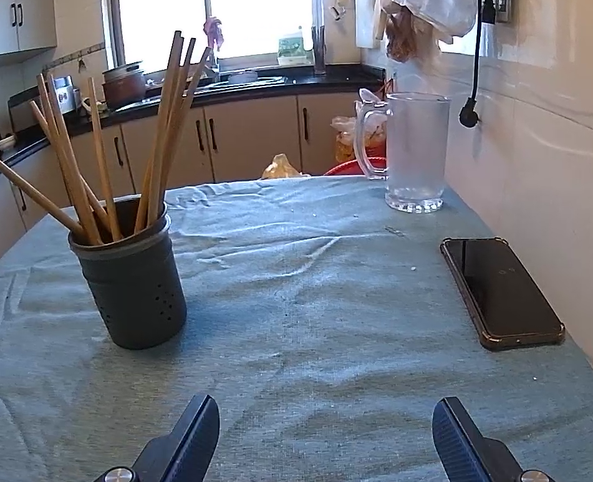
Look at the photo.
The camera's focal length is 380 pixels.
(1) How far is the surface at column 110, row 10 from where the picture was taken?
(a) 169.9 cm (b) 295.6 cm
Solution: (a) 169.9 cm
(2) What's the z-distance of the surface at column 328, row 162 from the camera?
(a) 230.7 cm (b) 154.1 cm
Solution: (b) 154.1 cm
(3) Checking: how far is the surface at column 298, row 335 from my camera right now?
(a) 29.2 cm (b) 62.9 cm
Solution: (a) 29.2 cm
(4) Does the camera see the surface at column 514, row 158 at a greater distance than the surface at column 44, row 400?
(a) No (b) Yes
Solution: (b) Yes
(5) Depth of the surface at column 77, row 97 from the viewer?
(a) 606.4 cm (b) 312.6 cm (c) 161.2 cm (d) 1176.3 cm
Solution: (c) 161.2 cm
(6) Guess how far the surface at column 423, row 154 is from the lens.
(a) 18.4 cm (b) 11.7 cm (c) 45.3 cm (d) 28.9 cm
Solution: (c) 45.3 cm
